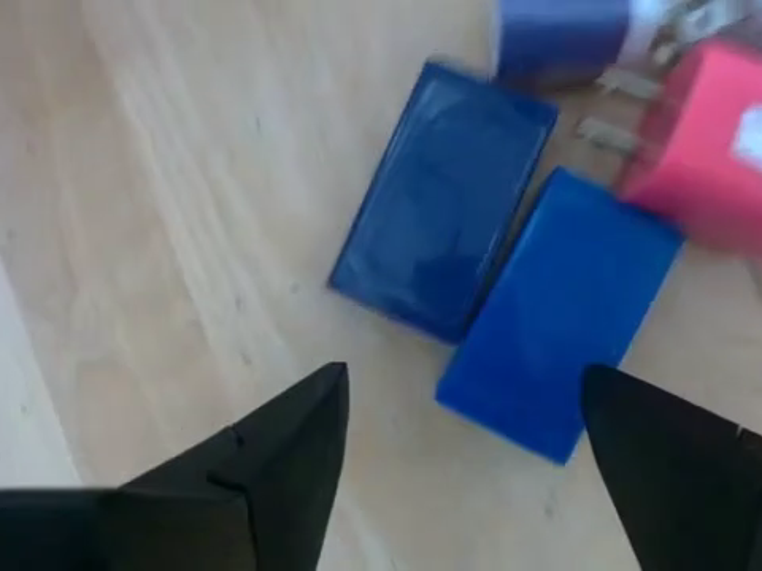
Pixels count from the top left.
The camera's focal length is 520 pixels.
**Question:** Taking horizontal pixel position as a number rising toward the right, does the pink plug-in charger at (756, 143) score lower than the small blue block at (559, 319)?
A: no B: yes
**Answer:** A: no

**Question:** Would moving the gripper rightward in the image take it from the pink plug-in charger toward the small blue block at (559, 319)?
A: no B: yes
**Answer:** A: no

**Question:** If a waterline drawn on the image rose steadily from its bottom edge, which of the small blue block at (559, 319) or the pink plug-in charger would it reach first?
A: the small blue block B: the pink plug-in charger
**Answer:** A: the small blue block

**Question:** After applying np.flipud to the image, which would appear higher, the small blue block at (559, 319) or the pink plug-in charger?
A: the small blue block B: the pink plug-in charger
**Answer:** A: the small blue block

